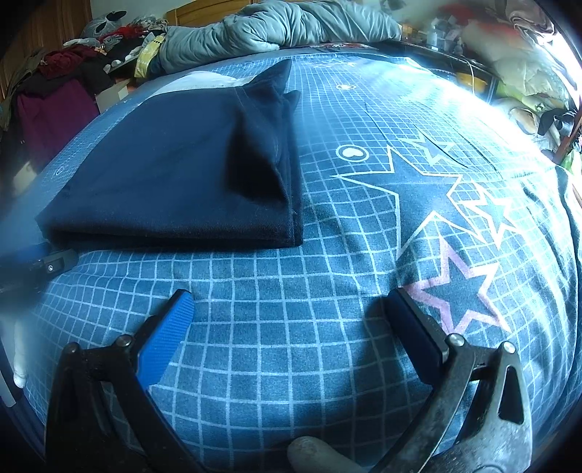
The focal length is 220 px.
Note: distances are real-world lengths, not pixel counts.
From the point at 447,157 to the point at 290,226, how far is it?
16.6 cm

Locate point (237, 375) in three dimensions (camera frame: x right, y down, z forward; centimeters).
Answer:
(-2.2, 6.2, 8.0)

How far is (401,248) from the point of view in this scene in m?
0.111

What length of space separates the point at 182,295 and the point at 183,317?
0.011 metres

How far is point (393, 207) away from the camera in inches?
5.07

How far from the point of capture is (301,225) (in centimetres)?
12.4

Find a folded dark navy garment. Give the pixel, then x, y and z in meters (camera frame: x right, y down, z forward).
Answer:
(174, 174), at (-0.077, -0.039, 0.134)

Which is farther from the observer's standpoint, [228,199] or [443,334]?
[228,199]

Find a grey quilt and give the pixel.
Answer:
[284, 22]

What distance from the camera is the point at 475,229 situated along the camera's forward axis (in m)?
0.110

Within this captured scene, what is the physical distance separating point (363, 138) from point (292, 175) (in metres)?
0.092

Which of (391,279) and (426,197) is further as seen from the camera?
(426,197)

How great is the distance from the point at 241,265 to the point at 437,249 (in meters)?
0.110

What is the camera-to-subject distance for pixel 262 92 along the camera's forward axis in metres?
0.173

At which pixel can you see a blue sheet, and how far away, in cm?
(291, 309), 9.8 cm

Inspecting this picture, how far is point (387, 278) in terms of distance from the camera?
10.3 centimetres

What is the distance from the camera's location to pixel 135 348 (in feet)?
0.191

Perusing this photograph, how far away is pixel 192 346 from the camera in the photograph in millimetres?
89

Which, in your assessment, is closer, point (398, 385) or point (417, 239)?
point (398, 385)

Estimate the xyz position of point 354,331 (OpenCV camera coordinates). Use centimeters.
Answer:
(3.0, 4.4, 8.9)
